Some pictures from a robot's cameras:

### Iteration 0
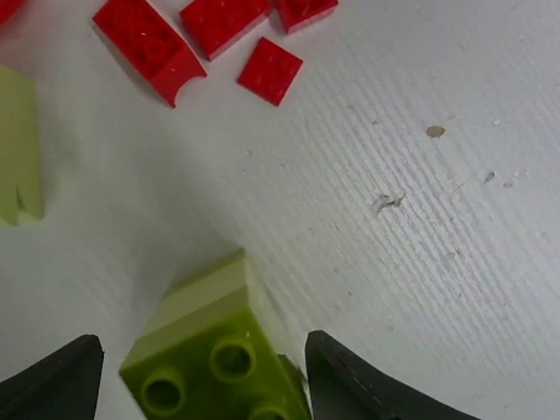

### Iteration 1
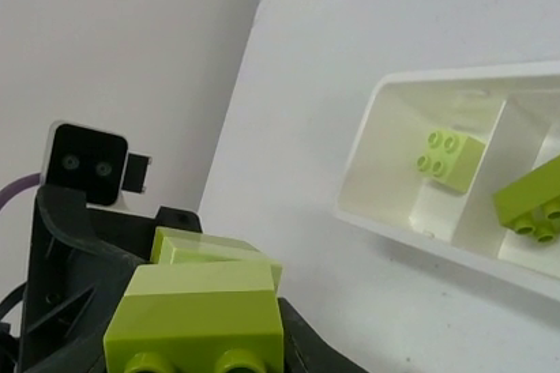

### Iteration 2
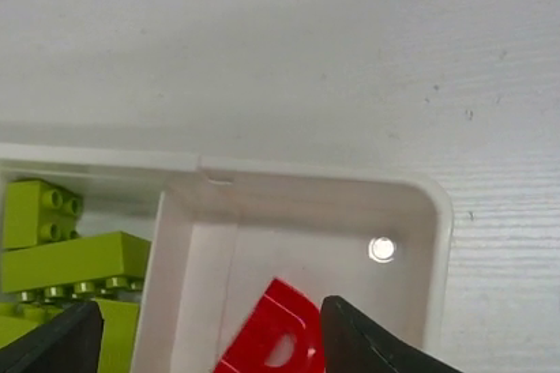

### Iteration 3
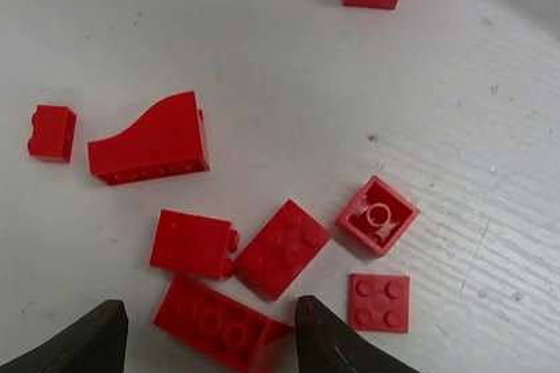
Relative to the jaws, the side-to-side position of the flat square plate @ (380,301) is 4.7 centimeters right.
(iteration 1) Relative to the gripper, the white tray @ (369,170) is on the right.
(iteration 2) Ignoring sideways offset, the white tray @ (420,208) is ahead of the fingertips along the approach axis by 4.5 centimeters.
